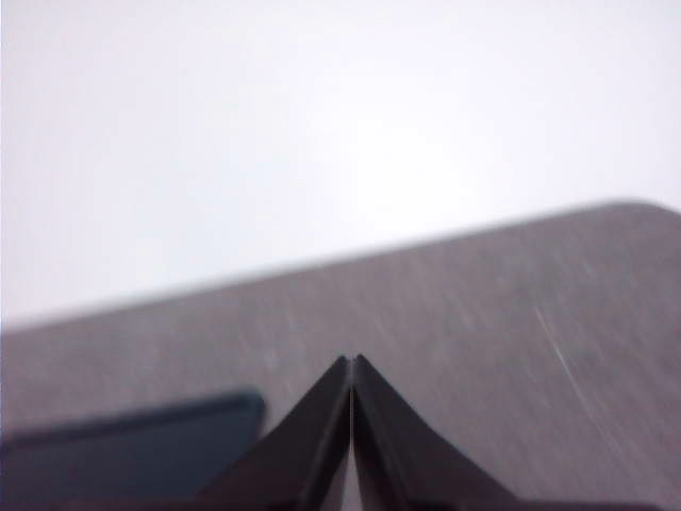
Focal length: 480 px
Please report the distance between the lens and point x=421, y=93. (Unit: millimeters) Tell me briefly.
Measured from the camera, point x=421, y=93 is 696 millimeters away.
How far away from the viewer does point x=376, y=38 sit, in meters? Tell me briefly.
Point x=376, y=38 has a depth from the camera of 0.67 meters.
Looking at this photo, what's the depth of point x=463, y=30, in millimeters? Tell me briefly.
Point x=463, y=30 lies at roughly 670 millimeters from the camera.
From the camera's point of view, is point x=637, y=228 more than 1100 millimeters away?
No
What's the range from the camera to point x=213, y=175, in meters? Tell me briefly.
In camera coordinates, point x=213, y=175 has a depth of 0.72 meters.
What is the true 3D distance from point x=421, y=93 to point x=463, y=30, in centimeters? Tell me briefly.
Taking depth into account, point x=421, y=93 and point x=463, y=30 are 10 centimeters apart.
